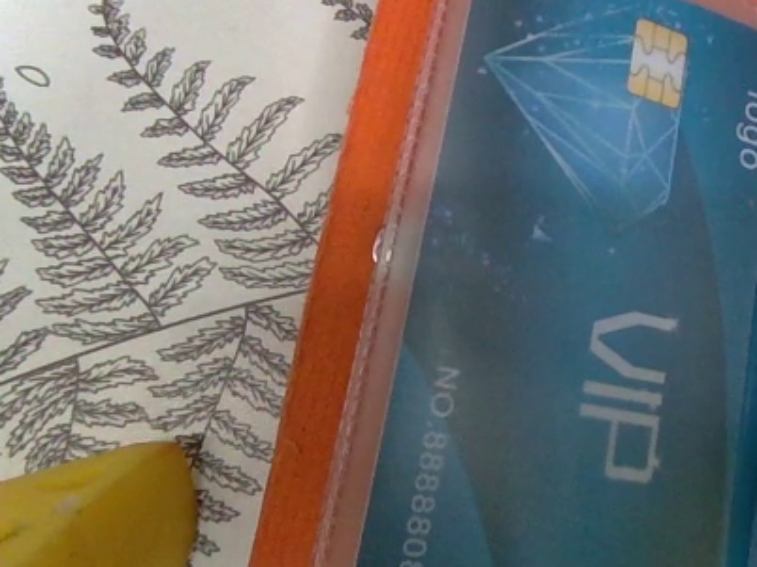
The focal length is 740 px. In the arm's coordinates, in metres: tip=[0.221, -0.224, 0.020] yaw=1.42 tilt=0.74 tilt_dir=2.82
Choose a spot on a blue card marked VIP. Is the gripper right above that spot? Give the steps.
Blue card marked VIP: at (614, 317)
Where the gripper would land: (502, 471)
Offset right in the picture ~ 0.012 m
Offset up in the picture ~ 0.019 m
Picture right, in the arm's axes = (cos(yaw), sin(yaw)) = (cos(1.42), sin(1.42)) = (0.150, 0.989)
Picture up, in the arm's axes = (-sin(yaw), cos(yaw)) = (-0.989, 0.150)
Move = offset right * picture right + offset up * picture up = 0.012 * (0.150, 0.989) + 0.019 * (-0.989, 0.150) = (-0.017, 0.015) m
Goal = tip + move = (0.221, -0.224) + (-0.017, 0.015) = (0.204, -0.209) m
Length of the move = sqrt((-0.017)**2 + 0.015**2) = 0.023 m
Lined up (within 0.02 m)? 0.023 >= 0.02, so no
